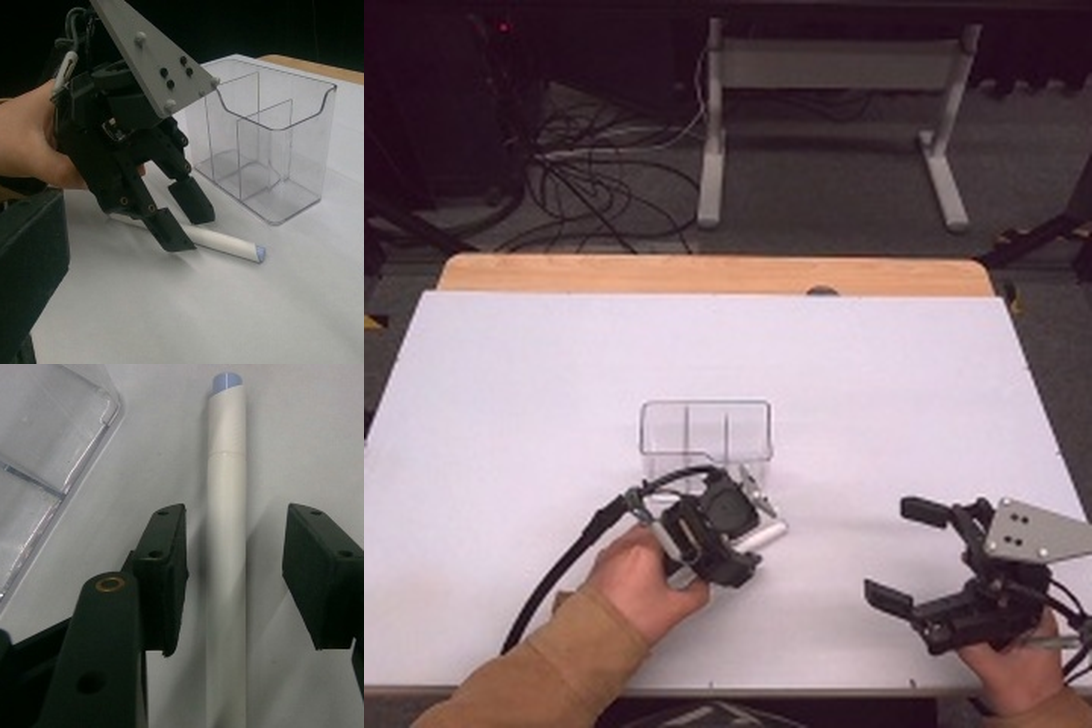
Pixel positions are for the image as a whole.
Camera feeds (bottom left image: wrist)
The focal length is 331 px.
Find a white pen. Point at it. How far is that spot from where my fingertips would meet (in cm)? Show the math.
Where the fingertips would meet: pixel (243, 552), depth ≈ 11.2 cm
White pen: pixel (226, 516), depth ≈ 10.5 cm
Forward = object depth − fingertip depth = 10.5 − 11.2 = -0.7 cm
Right of the fingertips ≈ -0.6 cm
Down from the fingertips ≈ -1.1 cm
Straight-line distance = √(forward² + right² + down²) = √((-0.7)² + (-0.6)² + (-1.1)²) = 1.4 cm
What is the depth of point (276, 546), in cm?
11.5
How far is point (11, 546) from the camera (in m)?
0.118
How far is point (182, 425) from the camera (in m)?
0.120
